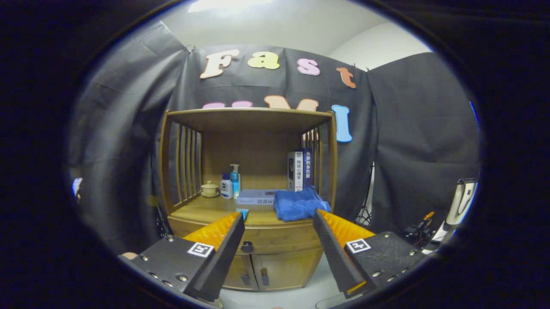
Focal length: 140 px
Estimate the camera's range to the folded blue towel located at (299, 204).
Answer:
Close to 16.5 inches.
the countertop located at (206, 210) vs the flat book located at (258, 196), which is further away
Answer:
Probably the flat book.
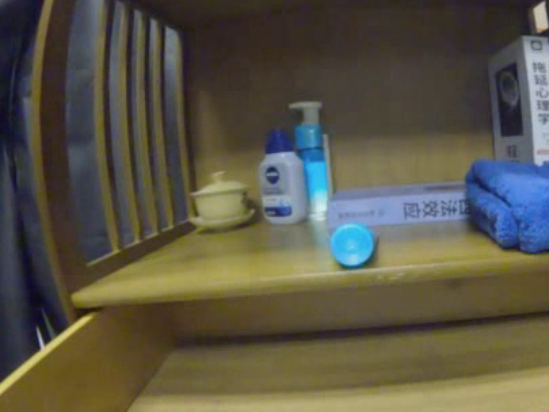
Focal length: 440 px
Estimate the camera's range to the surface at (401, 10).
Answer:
Close to 24.7 inches.
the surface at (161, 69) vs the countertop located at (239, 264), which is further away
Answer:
Probably the surface at (161, 69).
